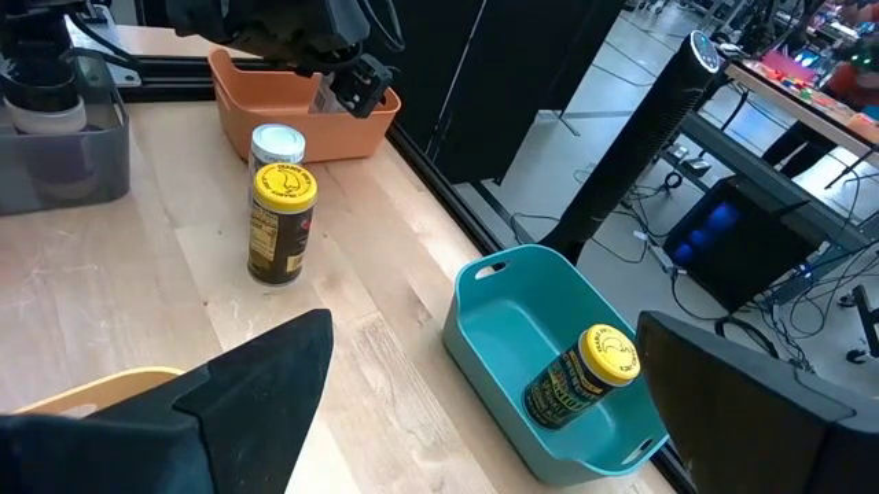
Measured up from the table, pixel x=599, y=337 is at 0.113 m.
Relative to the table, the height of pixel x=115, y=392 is 0.070 m.
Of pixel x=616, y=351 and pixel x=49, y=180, pixel x=616, y=351 is higher.
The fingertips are 0.268 m off the table.
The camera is 0.350 m above the table.
